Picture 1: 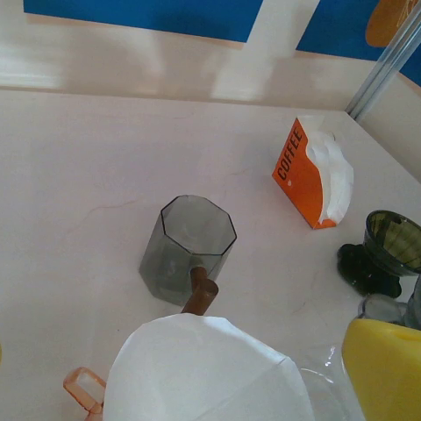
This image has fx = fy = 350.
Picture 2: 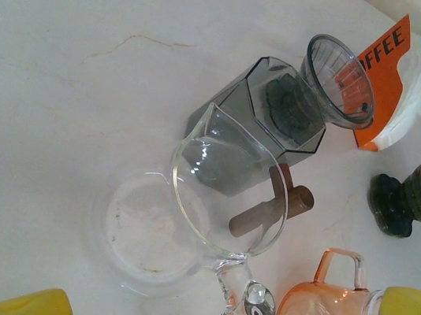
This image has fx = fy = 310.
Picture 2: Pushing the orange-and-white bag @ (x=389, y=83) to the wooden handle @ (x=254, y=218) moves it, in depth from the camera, closer
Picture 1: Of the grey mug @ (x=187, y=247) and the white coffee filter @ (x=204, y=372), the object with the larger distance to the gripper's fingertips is the grey mug.
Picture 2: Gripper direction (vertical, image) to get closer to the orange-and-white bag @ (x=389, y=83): up.
